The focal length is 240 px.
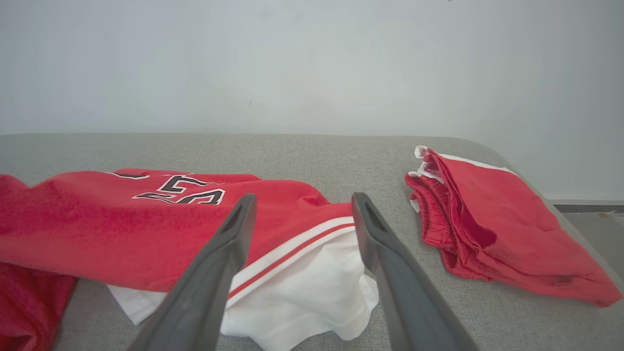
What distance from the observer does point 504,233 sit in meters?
0.195

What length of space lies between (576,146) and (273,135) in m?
0.751

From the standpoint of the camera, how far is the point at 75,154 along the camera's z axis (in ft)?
1.117

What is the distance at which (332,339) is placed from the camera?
0.580 ft

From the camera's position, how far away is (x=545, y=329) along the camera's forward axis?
0.186 metres

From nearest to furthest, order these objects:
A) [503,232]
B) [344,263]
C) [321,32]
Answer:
[344,263] → [503,232] → [321,32]

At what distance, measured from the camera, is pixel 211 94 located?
51.9 centimetres

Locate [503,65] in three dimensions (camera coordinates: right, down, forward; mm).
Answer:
(383, -259, 468)

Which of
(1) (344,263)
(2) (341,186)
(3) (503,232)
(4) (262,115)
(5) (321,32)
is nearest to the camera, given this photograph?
(1) (344,263)

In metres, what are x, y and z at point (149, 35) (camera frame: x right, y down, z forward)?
(-0.316, -0.304, 0.447)

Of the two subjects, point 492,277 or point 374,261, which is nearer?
point 374,261

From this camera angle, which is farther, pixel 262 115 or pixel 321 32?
pixel 262 115

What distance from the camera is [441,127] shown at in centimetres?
55.6

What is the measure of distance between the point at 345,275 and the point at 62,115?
77.0 centimetres

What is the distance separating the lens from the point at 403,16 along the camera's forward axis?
42.4 centimetres

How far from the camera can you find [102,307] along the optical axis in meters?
0.185

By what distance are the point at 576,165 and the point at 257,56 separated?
85.1 cm

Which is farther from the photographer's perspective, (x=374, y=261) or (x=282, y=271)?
(x=282, y=271)

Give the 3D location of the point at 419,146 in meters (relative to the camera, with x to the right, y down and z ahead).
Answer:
(0.127, -0.056, 0.286)

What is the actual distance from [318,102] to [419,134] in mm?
252

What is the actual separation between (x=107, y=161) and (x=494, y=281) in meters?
0.488

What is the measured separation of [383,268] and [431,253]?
0.604ft

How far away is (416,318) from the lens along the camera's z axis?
0.060 m
